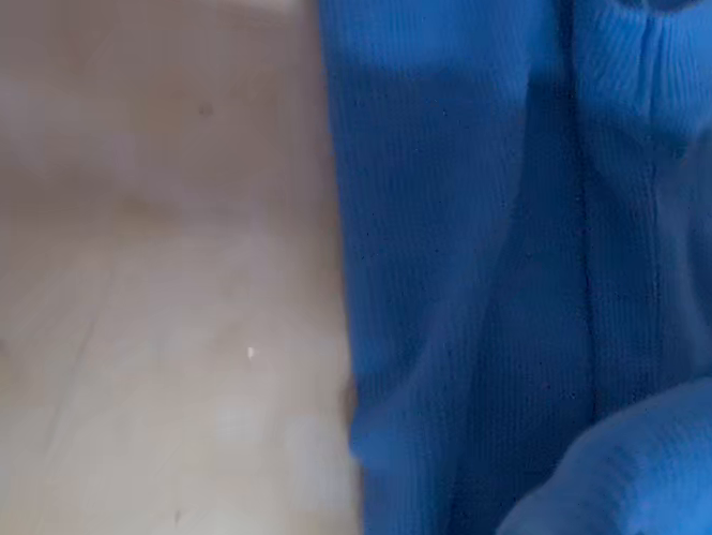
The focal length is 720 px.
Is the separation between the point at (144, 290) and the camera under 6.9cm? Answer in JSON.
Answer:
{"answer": false}
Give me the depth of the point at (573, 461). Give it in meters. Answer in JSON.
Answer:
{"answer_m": 0.101}
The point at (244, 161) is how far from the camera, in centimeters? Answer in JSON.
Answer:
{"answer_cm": 16.9}
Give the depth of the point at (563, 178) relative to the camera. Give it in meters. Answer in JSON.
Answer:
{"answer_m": 0.183}
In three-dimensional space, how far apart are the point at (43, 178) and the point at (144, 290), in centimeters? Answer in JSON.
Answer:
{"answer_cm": 2.6}
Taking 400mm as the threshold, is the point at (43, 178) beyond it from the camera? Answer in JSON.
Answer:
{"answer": false}
